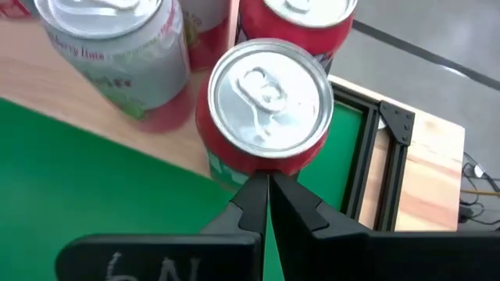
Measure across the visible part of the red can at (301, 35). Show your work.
Actual span ~ 6.3 cm
Edges: (236, 35), (347, 35)
Span in the image = 347 - 236 = 111 px
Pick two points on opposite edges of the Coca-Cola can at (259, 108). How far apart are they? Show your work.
Actual span ~ 6.4 cm
Edges: (196, 120), (333, 96)
Span in the image = sqrt((333 - 196)**2 + (120 - 96)**2) = 139 px
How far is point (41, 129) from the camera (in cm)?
34.7
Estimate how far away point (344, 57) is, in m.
1.51
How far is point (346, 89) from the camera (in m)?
0.41
